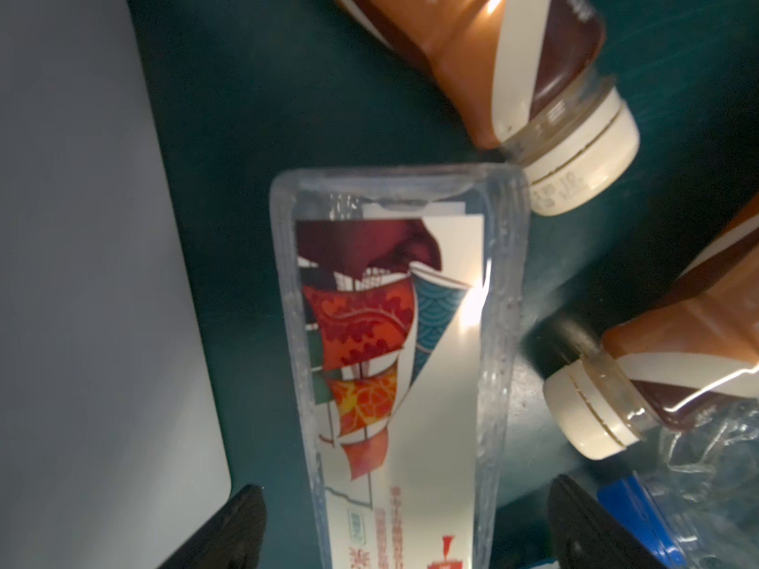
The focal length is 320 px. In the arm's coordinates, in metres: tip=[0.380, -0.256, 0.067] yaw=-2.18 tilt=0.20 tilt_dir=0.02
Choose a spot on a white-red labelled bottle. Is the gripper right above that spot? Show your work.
White-red labelled bottle: at (394, 344)
Where the gripper would land: (397, 491)
Gap right in the image ~ 0.000 m
Gap up in the image ~ 0.046 m
Image right, in the arm's axes = (cos(yaw), sin(yaw)) = (cos(-2.18), sin(-2.18)) = (-0.572, -0.820)
Image up, in the arm's axes = (-sin(yaw), cos(yaw)) = (0.820, -0.572)
Move = gap right * image right + gap up * image up = 0.000 * (-0.572, -0.820) + 0.046 * (0.820, -0.572) = (0.038, -0.026) m
Goal = tip + move = (0.380, -0.256) + (0.038, -0.026) = (0.418, -0.282) m
Length of the move = sqrt(0.038**2 + (-0.026)**2) = 0.046 m
Lined up (within 0.02 m)? 0.046 >= 0.02, so no
